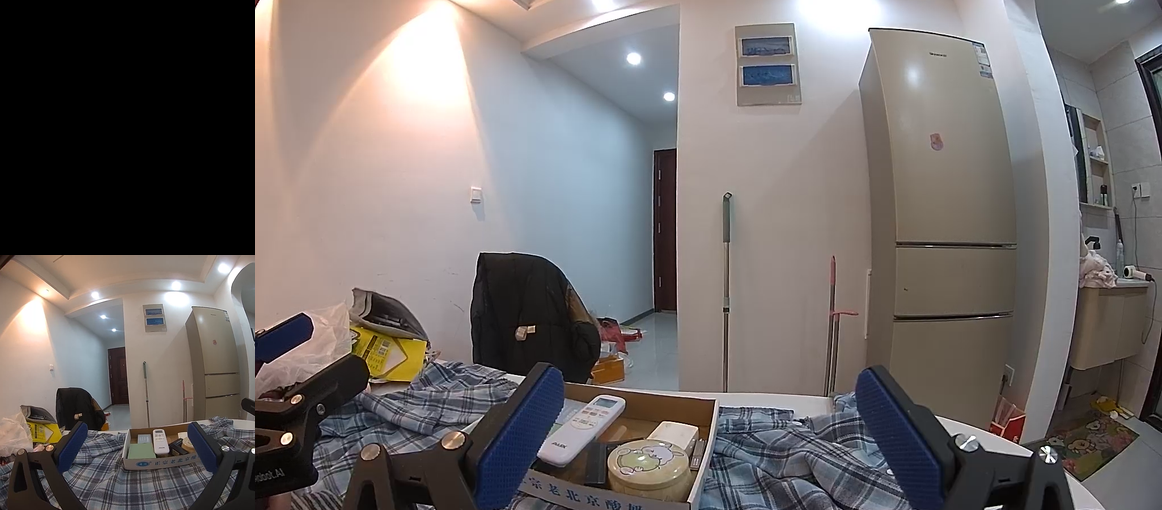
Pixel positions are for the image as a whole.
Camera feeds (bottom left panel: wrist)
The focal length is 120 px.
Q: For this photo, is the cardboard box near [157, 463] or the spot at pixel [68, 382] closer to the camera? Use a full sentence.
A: Between the cardboard box near [157, 463] and the spot at pixel [68, 382], the lens is nearest to the cardboard box near [157, 463].
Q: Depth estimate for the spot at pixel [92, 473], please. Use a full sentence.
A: From the lens, the spot at pixel [92, 473] is about 0.236 m away.
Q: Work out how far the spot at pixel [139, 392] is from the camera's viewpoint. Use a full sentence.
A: The spot at pixel [139, 392] lies at roughly 1.723 m from the camera.
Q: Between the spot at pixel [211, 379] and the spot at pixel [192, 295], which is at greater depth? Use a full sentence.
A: Between the spot at pixel [211, 379] and the spot at pixel [192, 295], the greater distance from the camera belongs to the spot at pixel [192, 295].
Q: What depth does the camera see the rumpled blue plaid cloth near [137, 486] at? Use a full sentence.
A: The range from the camera to the rumpled blue plaid cloth near [137, 486] is 0.185 m.
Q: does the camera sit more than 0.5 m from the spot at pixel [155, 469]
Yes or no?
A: no
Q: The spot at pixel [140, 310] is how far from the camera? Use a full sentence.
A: Along the camera's viewing axis, the spot at pixel [140, 310] is 1.689 m out.
